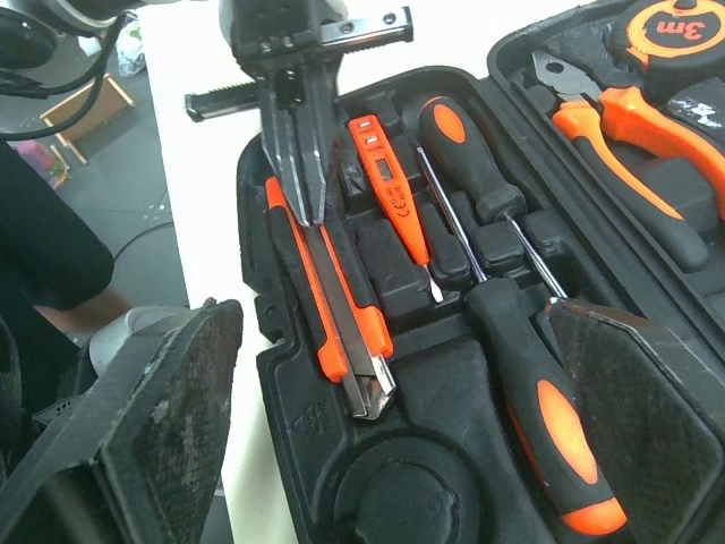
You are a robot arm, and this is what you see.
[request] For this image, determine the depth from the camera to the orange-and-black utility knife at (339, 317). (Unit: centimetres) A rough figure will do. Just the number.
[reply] 19
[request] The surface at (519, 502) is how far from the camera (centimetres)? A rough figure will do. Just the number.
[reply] 15
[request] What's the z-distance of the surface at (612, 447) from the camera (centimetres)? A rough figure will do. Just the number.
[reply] 8
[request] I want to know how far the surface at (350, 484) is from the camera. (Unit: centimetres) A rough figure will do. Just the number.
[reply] 16
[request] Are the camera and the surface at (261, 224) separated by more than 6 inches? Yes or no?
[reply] Yes
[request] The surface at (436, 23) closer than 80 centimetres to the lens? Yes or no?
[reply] Yes
